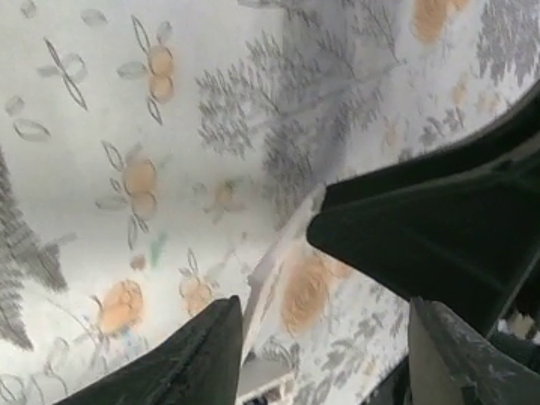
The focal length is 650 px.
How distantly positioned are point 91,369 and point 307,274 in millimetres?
124

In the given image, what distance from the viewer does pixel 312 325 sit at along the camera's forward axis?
1.070 feet

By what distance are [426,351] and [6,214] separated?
0.122 m

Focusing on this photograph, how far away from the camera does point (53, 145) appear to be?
186 millimetres

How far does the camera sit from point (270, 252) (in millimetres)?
275

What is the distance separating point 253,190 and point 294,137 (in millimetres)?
32

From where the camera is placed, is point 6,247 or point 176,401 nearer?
point 176,401

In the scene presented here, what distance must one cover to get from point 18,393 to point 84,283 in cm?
3.6

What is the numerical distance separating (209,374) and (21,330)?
0.111m

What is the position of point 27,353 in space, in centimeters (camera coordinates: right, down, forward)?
(-7.0, 4.4, 19.4)

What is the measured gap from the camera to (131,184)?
0.691 ft

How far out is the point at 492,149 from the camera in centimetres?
26.2

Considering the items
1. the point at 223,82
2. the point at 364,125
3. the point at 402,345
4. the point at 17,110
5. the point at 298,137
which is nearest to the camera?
the point at 17,110

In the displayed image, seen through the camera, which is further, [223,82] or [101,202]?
[223,82]

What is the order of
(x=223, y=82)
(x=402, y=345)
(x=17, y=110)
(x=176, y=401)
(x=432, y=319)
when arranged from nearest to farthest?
(x=176, y=401), (x=432, y=319), (x=17, y=110), (x=223, y=82), (x=402, y=345)

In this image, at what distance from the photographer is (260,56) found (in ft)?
0.811

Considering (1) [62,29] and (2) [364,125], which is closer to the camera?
(1) [62,29]

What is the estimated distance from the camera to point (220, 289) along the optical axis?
25.9 cm

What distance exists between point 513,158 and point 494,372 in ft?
0.474

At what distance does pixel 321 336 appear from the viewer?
0.336 meters

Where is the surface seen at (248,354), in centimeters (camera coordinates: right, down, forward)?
(-0.9, 6.7, 28.3)

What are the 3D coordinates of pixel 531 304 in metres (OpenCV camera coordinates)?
(0.098, 0.038, 0.232)

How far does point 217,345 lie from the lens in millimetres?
111
